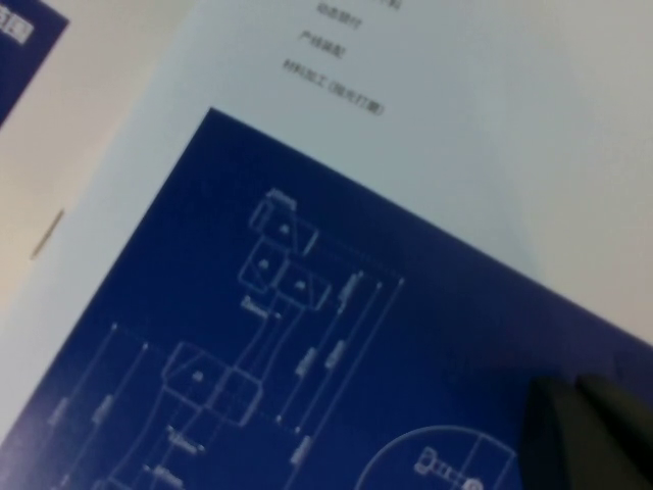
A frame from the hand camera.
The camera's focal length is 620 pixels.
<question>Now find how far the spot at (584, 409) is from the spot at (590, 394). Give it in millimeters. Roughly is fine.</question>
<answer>7 millimeters</answer>
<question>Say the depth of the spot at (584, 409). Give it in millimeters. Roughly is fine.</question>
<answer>100 millimeters</answer>
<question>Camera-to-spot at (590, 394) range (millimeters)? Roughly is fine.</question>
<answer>106 millimeters</answer>
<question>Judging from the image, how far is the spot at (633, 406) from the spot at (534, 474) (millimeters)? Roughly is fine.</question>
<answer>20 millimeters</answer>
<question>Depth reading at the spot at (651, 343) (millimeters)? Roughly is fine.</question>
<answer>120 millimeters</answer>
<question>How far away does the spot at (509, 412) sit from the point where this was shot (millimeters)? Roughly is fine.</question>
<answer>120 millimeters</answer>
